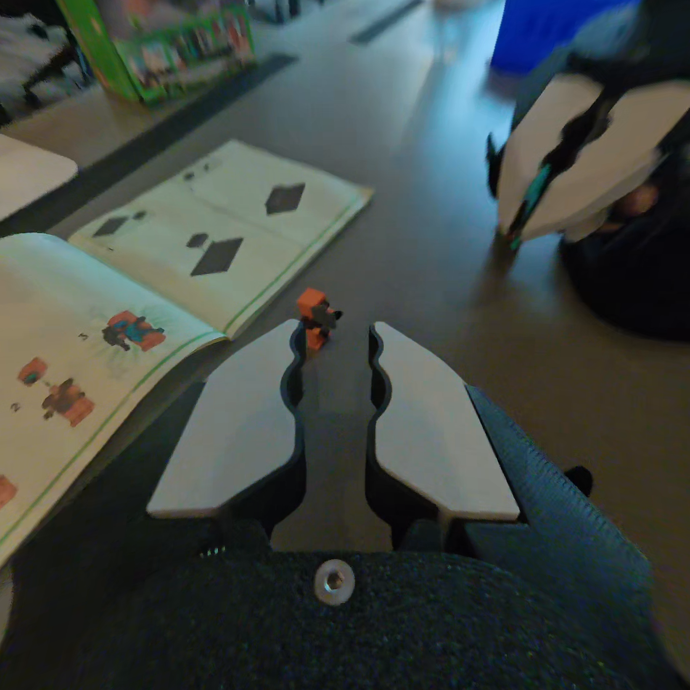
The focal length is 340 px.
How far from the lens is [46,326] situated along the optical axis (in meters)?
0.20

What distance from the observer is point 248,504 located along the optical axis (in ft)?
0.21

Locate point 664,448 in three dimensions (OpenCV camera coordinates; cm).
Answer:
(18.3, 6.0, 19.6)

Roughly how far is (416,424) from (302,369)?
14.5 cm

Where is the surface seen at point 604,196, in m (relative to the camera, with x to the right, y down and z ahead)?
(0.109, -0.062, 0.145)

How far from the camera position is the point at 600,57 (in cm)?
16.9

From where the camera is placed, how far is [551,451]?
0.636 ft

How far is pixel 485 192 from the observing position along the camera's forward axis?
330 mm

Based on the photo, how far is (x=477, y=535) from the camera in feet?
0.19

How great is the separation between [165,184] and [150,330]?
19.4 centimetres

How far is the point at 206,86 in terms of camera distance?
0.45m

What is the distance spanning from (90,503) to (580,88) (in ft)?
0.81

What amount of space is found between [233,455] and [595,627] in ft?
0.22

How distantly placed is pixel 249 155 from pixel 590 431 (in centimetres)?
38.0

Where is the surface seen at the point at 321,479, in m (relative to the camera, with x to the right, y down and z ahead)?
(-0.013, 0.073, 0.183)

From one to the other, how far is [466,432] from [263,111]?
0.47 m

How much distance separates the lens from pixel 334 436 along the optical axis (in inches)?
7.72

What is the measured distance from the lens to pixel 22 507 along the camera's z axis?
16.2cm

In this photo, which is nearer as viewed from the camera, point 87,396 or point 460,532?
point 460,532

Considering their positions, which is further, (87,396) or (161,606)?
(87,396)
